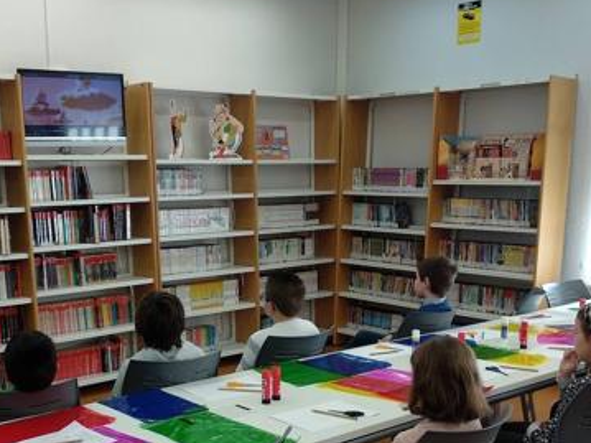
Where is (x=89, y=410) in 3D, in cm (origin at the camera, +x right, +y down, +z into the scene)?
(-76, 69, 250)

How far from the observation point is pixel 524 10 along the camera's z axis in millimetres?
5847

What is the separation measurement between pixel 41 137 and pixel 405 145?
335 centimetres

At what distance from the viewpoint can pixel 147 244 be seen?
18.1 feet

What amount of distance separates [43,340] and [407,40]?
196 inches

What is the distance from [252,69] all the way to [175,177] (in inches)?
58.6

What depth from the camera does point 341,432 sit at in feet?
7.51

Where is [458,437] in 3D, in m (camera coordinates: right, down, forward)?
(0.47, 0.62, 2.01)

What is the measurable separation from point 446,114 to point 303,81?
1619mm

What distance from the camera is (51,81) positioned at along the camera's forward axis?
4959 millimetres

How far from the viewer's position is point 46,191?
498cm

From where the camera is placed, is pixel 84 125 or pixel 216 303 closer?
pixel 84 125

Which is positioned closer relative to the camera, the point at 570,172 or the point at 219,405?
the point at 219,405

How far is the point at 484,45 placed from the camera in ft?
20.0

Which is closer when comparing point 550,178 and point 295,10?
point 550,178

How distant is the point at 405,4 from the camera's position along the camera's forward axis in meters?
6.63

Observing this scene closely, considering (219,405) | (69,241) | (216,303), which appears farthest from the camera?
(216,303)

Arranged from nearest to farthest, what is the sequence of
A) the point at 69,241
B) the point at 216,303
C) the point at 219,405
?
the point at 219,405 → the point at 69,241 → the point at 216,303

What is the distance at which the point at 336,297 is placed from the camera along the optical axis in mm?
6798

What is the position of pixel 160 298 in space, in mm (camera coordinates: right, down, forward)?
(-595, 341, 3029)

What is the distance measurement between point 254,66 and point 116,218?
216cm

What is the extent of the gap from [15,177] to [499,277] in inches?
151

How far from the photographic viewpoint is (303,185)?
6.99 meters
